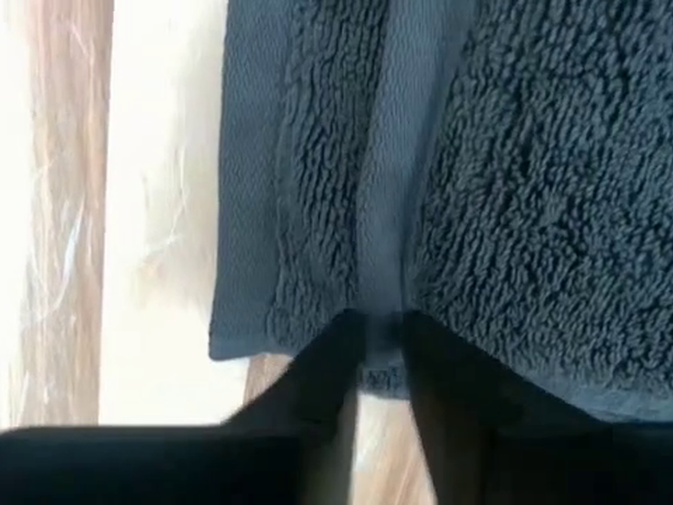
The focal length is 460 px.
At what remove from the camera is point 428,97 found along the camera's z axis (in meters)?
0.104

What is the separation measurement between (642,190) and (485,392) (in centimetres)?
7.1

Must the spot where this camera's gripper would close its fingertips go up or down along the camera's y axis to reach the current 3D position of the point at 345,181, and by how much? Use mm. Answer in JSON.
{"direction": "up", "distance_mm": 36}

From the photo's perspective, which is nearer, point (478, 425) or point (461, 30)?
point (478, 425)

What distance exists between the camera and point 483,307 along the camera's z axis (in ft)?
0.380

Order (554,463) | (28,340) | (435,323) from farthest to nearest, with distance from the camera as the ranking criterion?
1. (28,340)
2. (435,323)
3. (554,463)

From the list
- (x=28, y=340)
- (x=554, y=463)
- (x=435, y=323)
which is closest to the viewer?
(x=554, y=463)

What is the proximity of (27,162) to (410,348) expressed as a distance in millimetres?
112

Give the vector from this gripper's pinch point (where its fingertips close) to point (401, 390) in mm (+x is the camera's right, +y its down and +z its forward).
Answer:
(6, 19, 15)

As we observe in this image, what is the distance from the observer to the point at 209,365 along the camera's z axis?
137mm

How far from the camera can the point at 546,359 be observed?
11.6 centimetres

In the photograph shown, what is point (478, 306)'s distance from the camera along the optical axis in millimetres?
116

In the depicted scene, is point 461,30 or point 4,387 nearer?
point 461,30

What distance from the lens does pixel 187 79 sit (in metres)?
0.112

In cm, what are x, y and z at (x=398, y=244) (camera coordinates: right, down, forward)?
(1.5, -0.2, 11.3)

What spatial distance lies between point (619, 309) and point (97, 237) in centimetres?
13.9

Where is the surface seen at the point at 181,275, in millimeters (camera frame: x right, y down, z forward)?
(-43, 7, 128)

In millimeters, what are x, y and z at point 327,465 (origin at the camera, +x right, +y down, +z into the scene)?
(-1, 21, 45)

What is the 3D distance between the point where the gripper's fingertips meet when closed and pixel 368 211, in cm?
2.9

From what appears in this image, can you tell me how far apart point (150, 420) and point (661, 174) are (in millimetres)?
157

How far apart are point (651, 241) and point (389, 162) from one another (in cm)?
6.5

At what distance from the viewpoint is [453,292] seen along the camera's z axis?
116 millimetres

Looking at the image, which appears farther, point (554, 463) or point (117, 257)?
point (117, 257)

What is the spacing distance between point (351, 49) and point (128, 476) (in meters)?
0.096

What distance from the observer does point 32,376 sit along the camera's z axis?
145mm

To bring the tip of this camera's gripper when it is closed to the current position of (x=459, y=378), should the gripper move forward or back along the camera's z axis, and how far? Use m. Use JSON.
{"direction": "back", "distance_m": 0.039}

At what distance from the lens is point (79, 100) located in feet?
0.383
